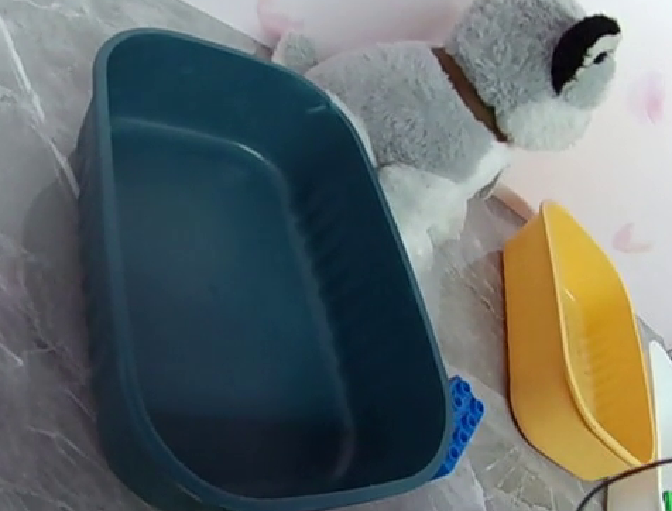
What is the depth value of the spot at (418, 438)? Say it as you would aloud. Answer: two hundred seventy-one millimetres
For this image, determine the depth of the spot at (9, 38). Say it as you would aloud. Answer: three hundred eight millimetres
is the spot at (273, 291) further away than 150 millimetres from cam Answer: yes
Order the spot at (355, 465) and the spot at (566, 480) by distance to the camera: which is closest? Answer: the spot at (355, 465)
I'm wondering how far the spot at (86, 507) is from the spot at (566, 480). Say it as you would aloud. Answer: three hundred eighty millimetres
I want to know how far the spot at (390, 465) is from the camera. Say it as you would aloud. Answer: two hundred seventy-one millimetres
